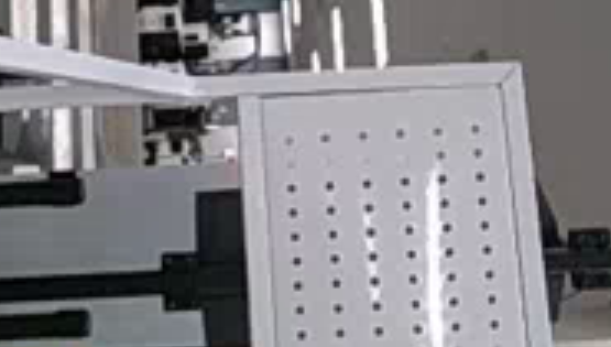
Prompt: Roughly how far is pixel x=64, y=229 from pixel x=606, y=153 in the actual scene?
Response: 6.8 feet.

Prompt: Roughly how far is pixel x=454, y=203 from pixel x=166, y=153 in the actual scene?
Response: 26.2 feet.

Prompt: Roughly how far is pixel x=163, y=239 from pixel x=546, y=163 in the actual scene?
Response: 6.6 feet.

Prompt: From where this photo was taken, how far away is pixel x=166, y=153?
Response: 27.2 feet.

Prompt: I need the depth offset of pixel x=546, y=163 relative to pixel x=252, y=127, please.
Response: 9.7 feet.

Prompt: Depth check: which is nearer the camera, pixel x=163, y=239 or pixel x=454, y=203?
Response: Pixel x=454, y=203.

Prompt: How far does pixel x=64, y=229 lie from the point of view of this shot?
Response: 6.8 feet.

